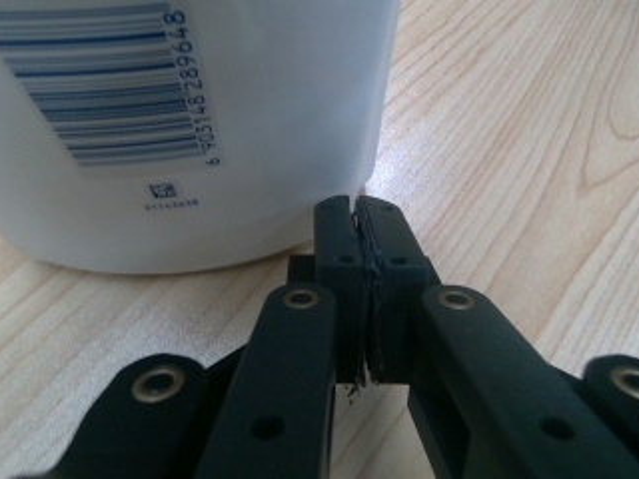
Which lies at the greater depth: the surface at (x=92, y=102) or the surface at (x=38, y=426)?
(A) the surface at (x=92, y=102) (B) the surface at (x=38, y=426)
B

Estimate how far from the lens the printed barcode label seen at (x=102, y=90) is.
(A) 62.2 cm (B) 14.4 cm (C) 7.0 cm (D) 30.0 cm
C

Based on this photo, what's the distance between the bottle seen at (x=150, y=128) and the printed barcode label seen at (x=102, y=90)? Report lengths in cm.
1.0 cm

